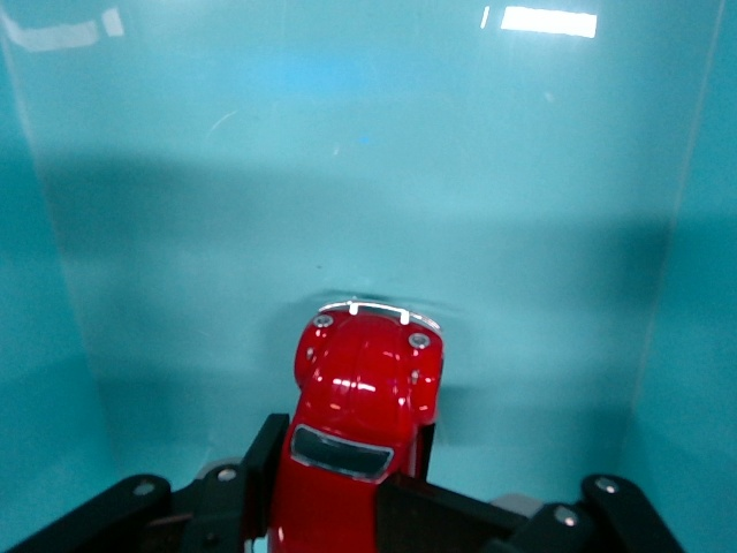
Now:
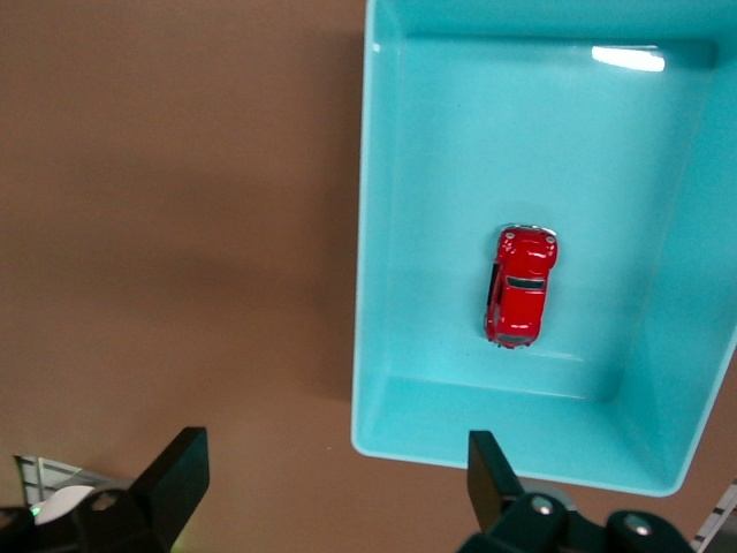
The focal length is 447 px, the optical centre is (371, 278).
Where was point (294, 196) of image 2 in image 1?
out of view
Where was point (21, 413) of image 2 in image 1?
out of view
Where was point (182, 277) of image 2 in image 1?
out of view
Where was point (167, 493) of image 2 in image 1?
on the gripper
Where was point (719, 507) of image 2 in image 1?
out of view
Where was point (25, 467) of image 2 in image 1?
out of view
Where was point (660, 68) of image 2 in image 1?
out of view
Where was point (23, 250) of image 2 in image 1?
out of view
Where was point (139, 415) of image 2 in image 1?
out of view
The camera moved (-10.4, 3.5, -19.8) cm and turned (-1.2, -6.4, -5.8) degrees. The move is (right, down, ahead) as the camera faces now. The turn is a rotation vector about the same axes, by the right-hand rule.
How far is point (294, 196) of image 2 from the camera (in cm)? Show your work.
In image 1: out of view, so can't triangulate
Estimated depth ≈ 37.9 cm
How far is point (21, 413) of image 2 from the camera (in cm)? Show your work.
In image 1: out of view, so can't triangulate
Estimated depth ≈ 52.3 cm
